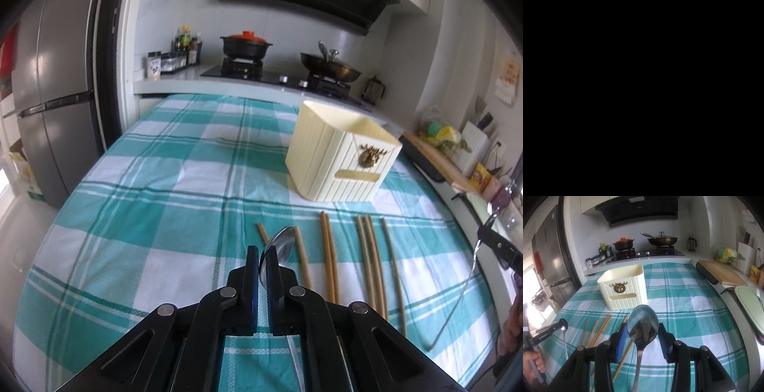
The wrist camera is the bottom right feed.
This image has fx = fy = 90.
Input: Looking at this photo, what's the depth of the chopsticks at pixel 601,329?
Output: From where the picture was taken, the chopsticks at pixel 601,329 is about 0.272 metres away.
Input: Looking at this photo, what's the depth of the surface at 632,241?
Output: From where the picture was taken, the surface at 632,241 is about 0.852 metres away.
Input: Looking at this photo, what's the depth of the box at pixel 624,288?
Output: From where the picture was taken, the box at pixel 624,288 is about 0.283 metres away.
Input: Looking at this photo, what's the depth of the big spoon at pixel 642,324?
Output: From where the picture was taken, the big spoon at pixel 642,324 is about 0.109 metres away.
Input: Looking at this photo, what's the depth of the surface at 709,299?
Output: From where the picture was taken, the surface at 709,299 is about 0.304 metres away.
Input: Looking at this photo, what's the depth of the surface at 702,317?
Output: From where the picture was taken, the surface at 702,317 is about 0.251 metres away.
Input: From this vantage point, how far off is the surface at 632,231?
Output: Seen from the camera, the surface at 632,231 lies at a depth of 0.973 metres.
